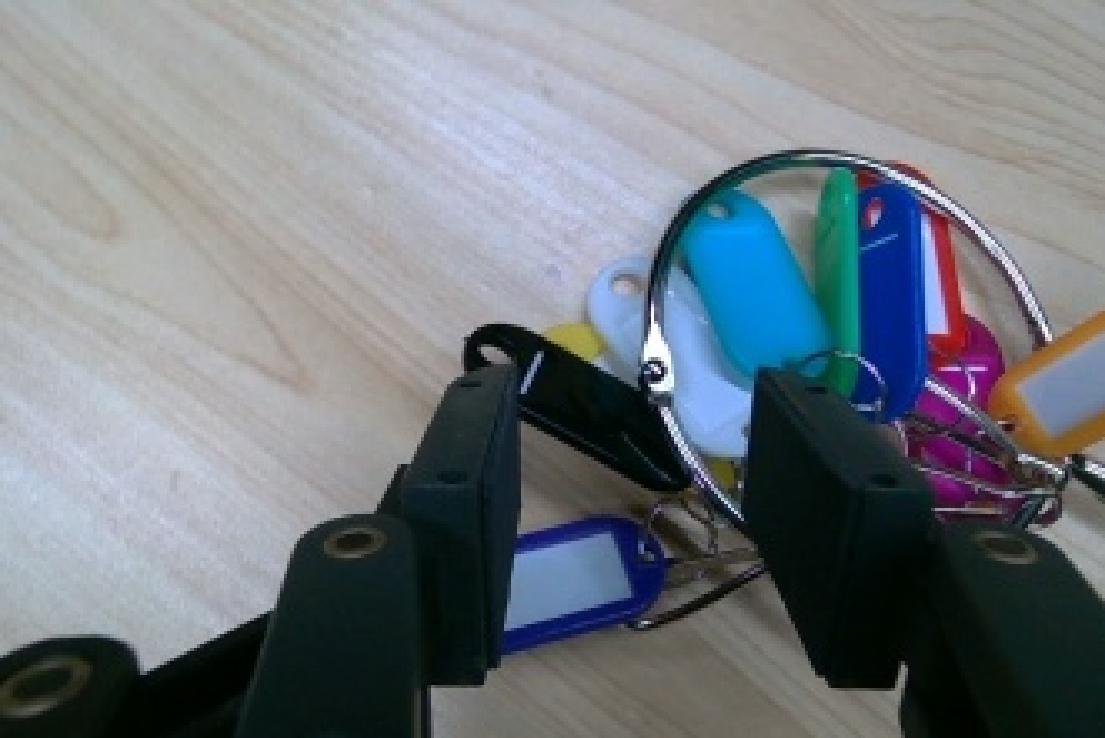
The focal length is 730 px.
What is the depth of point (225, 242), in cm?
14.5
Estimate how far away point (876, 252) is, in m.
0.136
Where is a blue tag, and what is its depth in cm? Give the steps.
Location: (572, 579)
Endpoints: (563, 526), (591, 629)
Size in pixels = sqrt((591 - 563)^2 + (629 - 526)^2) = 107 px
Actual size ≈ 2.0 cm
Depth = focal length * actual size / size in pixels = 730 * 2.0 / 107 = 13.6 cm
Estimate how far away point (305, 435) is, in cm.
13.9
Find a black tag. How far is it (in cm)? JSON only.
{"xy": [582, 402], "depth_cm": 13.2}
